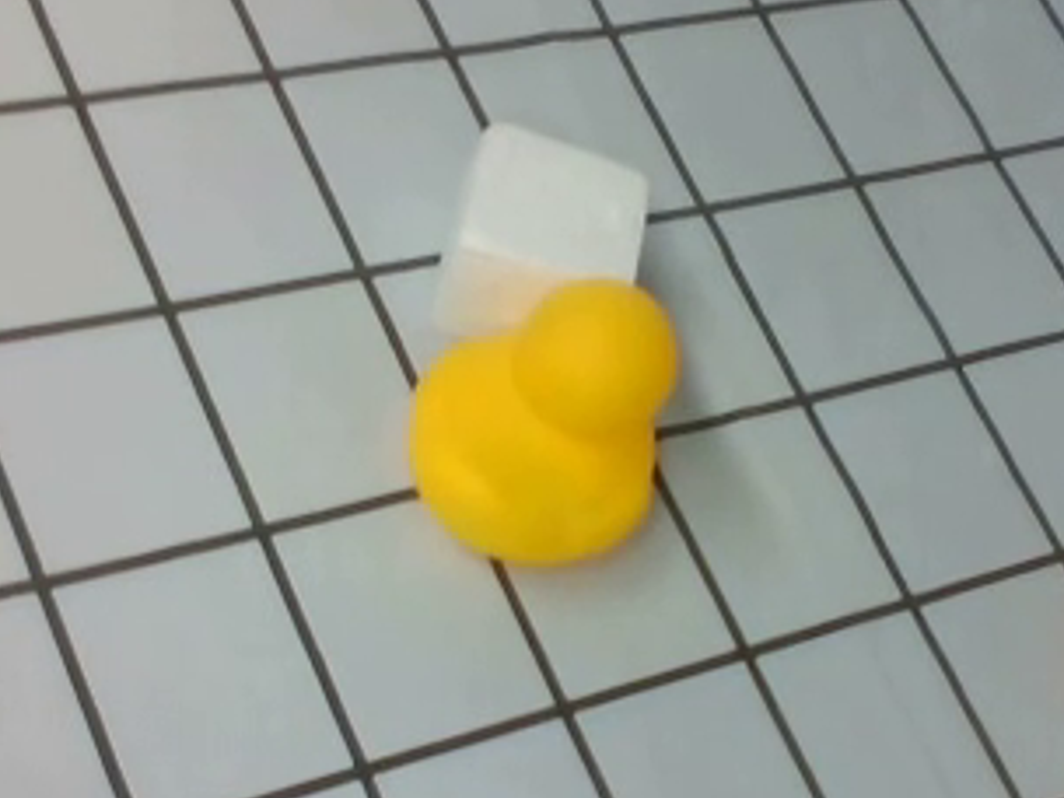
grip width for the white cube located at (547, 215):
4 centimetres
line length the yellow duck located at (547, 432) to the white cube located at (547, 215):
5 centimetres
the white cube located at (547, 215) depth from viewpoint:
40 centimetres
